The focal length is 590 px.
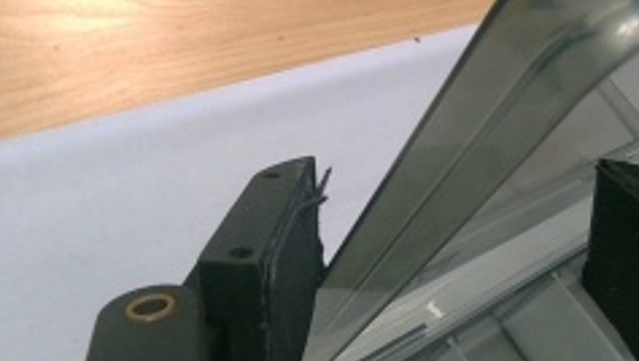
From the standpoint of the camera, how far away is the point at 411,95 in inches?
11.23

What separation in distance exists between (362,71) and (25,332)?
179mm

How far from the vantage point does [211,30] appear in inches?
12.31

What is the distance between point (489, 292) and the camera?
18.1 cm

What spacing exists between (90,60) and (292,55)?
0.096 metres

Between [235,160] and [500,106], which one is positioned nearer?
[500,106]

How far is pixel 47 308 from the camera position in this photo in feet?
0.631

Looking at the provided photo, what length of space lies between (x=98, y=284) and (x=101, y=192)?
3.6 cm

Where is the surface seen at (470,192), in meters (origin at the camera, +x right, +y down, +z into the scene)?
(0.022, 0.002, 0.082)

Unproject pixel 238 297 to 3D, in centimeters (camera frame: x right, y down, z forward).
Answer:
(-1.0, 1.5, 7.7)

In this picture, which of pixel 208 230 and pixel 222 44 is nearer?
pixel 208 230

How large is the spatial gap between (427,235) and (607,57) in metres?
0.040

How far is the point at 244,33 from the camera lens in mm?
316

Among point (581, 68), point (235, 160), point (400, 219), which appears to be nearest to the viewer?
point (581, 68)

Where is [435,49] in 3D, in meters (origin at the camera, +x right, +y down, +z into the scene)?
(0.062, -0.070, 0.309)

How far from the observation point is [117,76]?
0.281 meters

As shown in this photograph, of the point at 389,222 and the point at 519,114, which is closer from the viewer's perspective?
the point at 519,114

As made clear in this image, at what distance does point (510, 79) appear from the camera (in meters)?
0.070

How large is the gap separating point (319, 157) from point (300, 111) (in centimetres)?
2.6

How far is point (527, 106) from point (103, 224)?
0.176 meters

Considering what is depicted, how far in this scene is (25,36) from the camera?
0.930ft

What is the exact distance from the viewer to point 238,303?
7.7 cm

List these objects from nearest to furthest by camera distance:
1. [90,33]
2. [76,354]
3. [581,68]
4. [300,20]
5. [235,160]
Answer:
[581,68], [76,354], [235,160], [90,33], [300,20]
